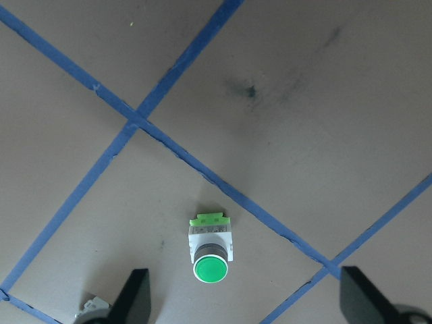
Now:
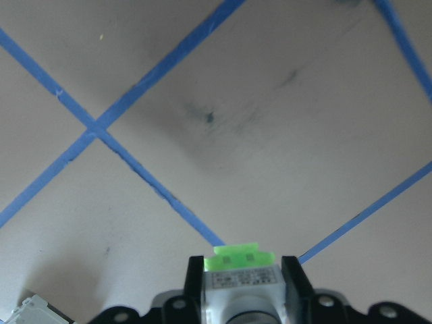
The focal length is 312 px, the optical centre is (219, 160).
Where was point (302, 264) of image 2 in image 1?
[366, 238]
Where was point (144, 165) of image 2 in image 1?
[189, 151]
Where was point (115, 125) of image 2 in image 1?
[155, 112]
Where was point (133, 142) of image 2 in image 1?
[175, 128]
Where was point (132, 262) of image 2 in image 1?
[188, 254]
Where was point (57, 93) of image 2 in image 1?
[95, 88]
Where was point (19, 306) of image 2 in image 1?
[82, 309]
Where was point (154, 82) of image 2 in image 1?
[190, 61]
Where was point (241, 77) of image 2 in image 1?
[280, 43]
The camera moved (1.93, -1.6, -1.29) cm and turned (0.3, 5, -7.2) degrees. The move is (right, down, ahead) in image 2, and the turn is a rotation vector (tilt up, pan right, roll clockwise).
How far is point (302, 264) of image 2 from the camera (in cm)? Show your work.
In image 1: (366, 238)
Lens distortion: small
Corrected for the turn = (366, 238) rotated by (-0.3, -5, 7.2) degrees = (324, 253)
Parallax in x = 324 − 302 = 22 px
Pixels from centre = 324 − 219 = 105 px
Depth = (focal length × move right − pixels from centre × move ahead) ÷ parallax = (312 × 1.93 − 105 × (-1.29)) ÷ 22 = (602.16 − (-135.45)) ÷ 22 = 737.61 ÷ 22 = 33.5 cm
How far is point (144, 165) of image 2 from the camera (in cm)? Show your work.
In image 1: (189, 151)
Lens distortion: small
Corrected for the turn = (189, 151) rotated by (-0.3, -5, 7.2) degrees = (163, 147)
Parallax in x = 163 − 144 = 19 px
Pixels from centre = 163 − 219 = -56 px
Depth = (focal length × move right − pixels from centre × move ahead) ÷ parallax = (312 × 1.93 − (-56) × (-1.29)) ÷ 19 = (602.16 − 72.24) ÷ 19 = 529.92 ÷ 19 = 27.9 cm
